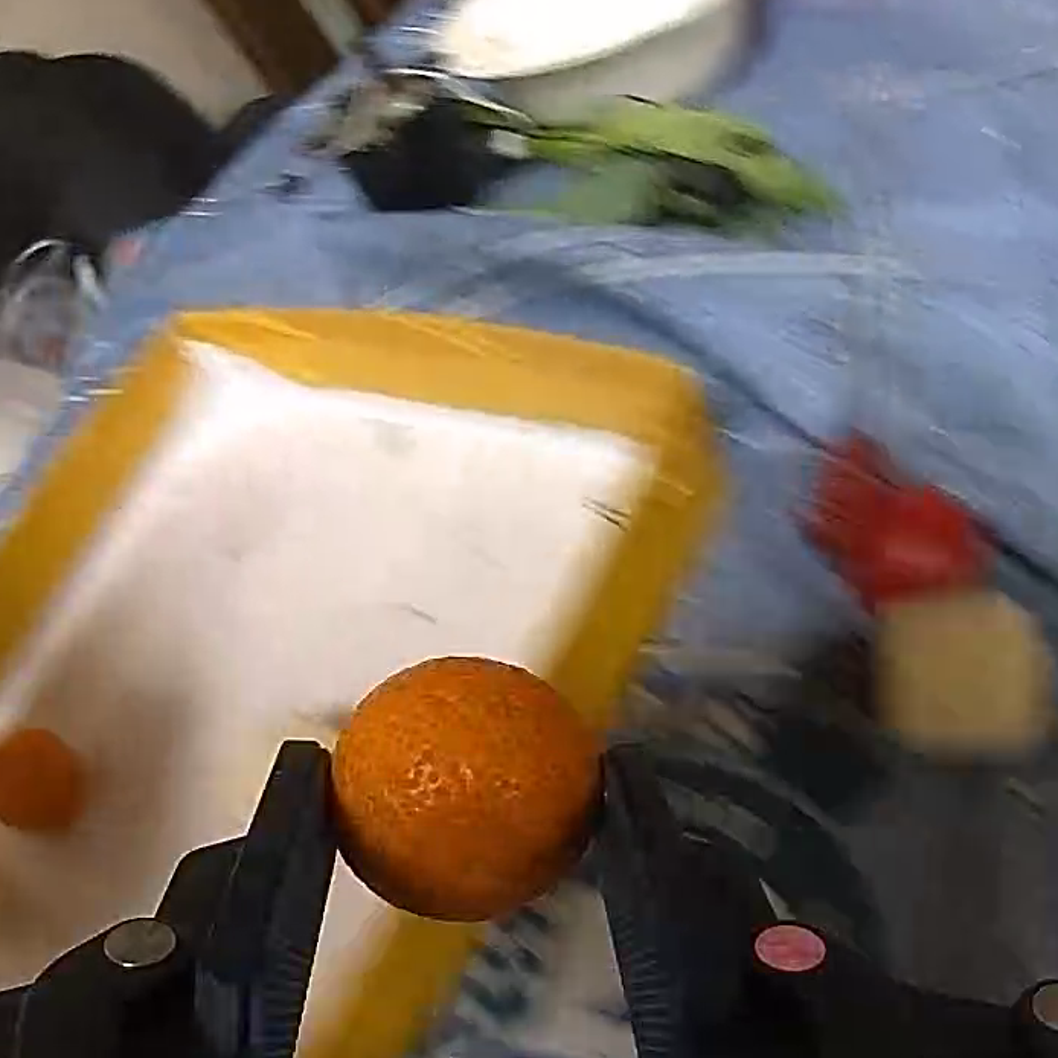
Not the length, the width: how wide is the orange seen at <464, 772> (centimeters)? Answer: Maybe 3.2 centimeters.
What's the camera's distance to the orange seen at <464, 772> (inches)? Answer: Estimated at 4.2 inches.
